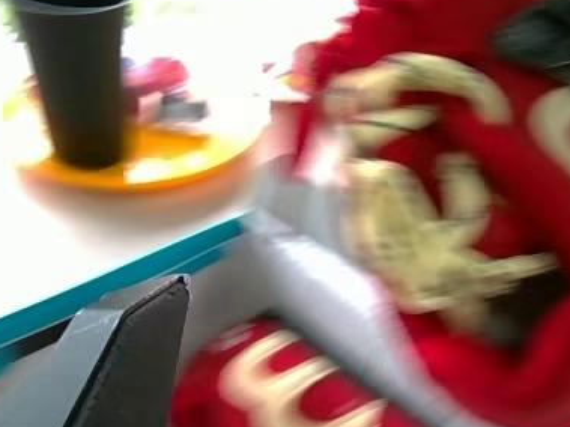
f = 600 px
the spot at (494, 95) depth (from camera) = 6.3in
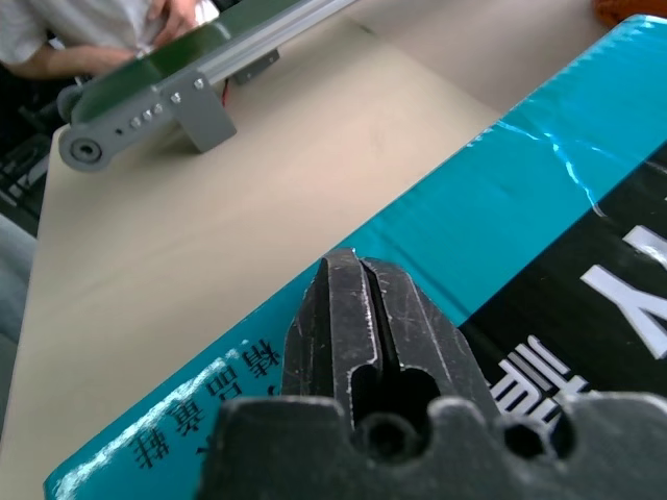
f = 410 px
the spot at (414, 46) depth (from camera) = 15.8in
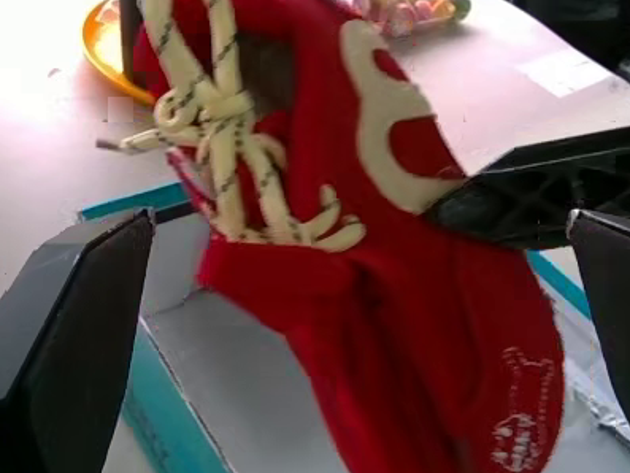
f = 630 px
the spot at (372, 248) depth (from camera) = 6.0in
